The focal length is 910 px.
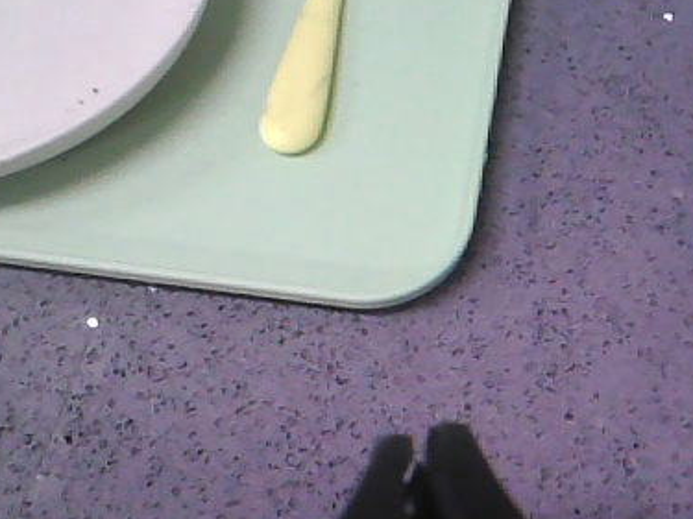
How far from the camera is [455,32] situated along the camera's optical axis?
350 millimetres

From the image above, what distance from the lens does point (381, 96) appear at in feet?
1.108

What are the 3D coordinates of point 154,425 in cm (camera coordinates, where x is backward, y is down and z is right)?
(-28.4, 5.1, -5.8)

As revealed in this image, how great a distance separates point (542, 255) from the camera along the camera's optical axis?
0.977 ft

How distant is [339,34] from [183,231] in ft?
0.337

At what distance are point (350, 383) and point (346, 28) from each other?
0.488ft

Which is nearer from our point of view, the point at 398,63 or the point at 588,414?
the point at 588,414

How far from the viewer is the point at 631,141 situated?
1.040 feet

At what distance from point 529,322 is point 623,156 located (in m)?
0.074

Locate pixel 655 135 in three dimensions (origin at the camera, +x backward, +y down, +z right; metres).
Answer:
(-0.317, -0.044, 0.110)

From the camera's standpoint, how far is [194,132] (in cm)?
33.9

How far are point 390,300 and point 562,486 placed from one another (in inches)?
2.97

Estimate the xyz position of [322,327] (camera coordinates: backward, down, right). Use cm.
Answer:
(-29.5, 2.2, -0.8)

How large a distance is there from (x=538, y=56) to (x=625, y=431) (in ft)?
0.491

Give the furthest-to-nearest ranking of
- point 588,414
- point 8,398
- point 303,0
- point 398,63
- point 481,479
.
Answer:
point 303,0, point 398,63, point 8,398, point 588,414, point 481,479

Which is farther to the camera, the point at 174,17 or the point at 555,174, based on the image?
the point at 174,17

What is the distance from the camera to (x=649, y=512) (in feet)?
0.829

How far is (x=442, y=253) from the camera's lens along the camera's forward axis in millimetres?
291

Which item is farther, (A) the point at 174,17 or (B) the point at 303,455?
(A) the point at 174,17

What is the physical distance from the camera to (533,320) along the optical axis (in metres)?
0.286

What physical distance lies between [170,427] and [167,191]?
0.087 metres

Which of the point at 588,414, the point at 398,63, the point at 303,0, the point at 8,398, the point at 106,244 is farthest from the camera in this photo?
the point at 303,0

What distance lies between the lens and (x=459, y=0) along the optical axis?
0.358 meters
